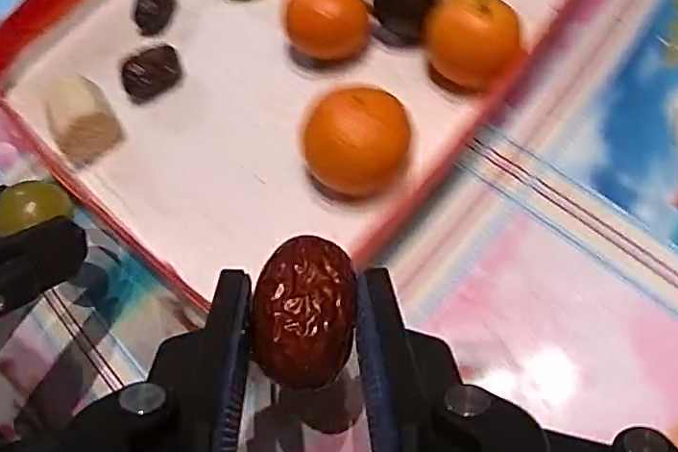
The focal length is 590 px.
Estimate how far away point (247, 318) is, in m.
0.105
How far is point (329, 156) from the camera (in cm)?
18.0
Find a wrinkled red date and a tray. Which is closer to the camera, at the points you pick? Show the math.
Wrinkled red date: pixel (302, 298), depth ≈ 10.8 cm
Tray: pixel (206, 181), depth ≈ 21.2 cm
Depths: 10.8 < 21.2
Answer: wrinkled red date
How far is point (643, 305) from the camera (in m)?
0.158
